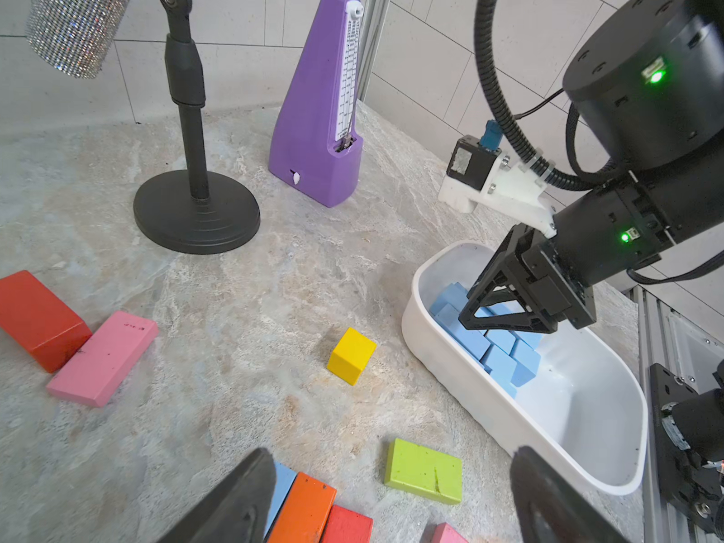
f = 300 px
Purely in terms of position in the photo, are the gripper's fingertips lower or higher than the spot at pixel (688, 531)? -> Higher
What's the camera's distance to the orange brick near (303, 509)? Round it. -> Approx. 19 cm
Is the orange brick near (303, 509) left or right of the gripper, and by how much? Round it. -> Left by 6 cm
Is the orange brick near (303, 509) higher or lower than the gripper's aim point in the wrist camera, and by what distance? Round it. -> Down by 12 cm
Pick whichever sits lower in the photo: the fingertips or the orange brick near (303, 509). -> The orange brick near (303, 509)
